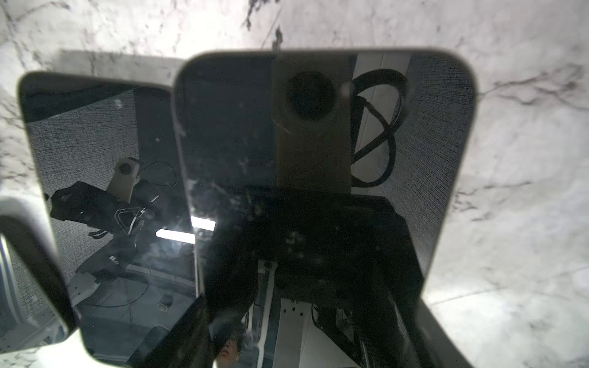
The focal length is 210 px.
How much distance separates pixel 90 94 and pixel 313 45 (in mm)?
85

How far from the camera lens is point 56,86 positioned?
0.257 feet

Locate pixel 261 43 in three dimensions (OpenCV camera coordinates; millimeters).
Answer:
(-9, -45, 74)

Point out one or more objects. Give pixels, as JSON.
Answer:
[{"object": "flat phone", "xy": [223, 143]}]

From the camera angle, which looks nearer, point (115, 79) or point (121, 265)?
point (115, 79)

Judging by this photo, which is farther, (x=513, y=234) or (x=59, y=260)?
(x=59, y=260)

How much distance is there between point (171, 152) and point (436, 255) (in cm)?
12.0

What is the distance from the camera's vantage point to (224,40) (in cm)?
7.5

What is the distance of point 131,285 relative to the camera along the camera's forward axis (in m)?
0.103

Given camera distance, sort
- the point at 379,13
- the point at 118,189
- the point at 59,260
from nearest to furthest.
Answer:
the point at 379,13 → the point at 118,189 → the point at 59,260

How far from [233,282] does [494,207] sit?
107mm

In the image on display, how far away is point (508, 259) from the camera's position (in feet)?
0.286

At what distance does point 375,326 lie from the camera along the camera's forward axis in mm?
71

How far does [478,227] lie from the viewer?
0.085 metres

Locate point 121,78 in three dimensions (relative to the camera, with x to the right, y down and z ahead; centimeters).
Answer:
(-6.5, -3.6, 8.2)

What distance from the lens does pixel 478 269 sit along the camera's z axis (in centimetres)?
9.0

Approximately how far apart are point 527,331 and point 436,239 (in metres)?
0.064

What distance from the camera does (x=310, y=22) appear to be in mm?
71
